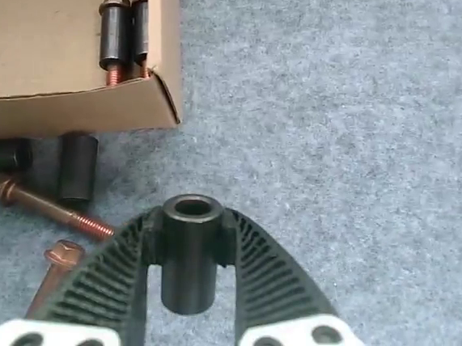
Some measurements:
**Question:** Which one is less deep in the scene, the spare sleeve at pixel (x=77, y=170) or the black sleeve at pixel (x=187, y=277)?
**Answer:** the black sleeve

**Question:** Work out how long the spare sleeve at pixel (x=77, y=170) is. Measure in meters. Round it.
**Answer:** about 0.04 m

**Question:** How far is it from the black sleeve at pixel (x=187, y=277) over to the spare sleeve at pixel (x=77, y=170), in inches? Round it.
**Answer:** about 4 in

